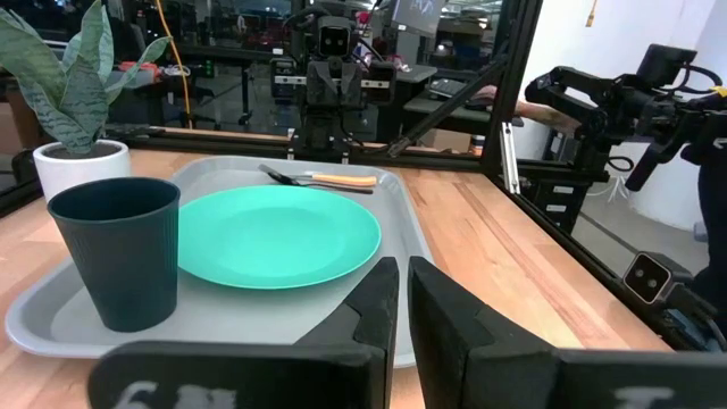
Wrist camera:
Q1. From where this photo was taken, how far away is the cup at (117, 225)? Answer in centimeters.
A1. 24.3

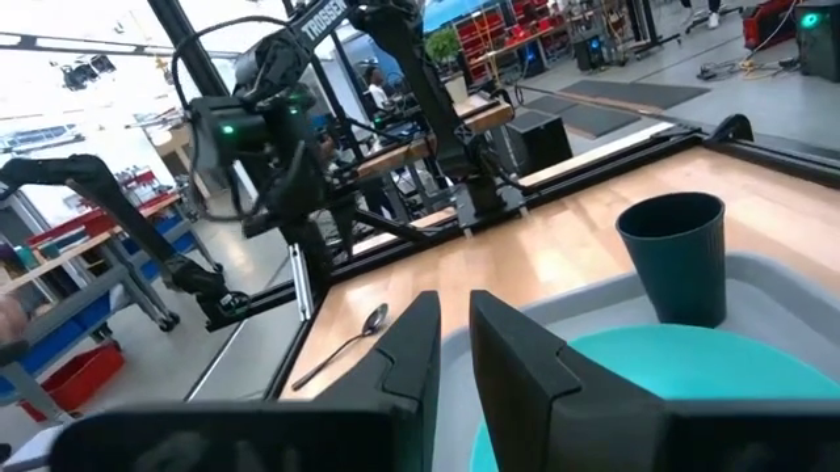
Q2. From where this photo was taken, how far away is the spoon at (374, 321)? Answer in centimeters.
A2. 62.5

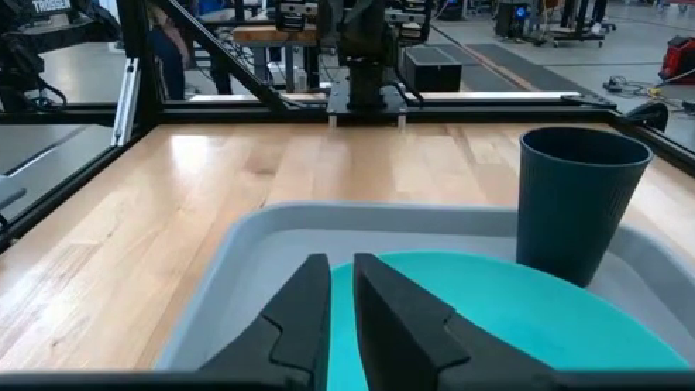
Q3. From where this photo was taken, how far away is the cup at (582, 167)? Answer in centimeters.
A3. 29.2

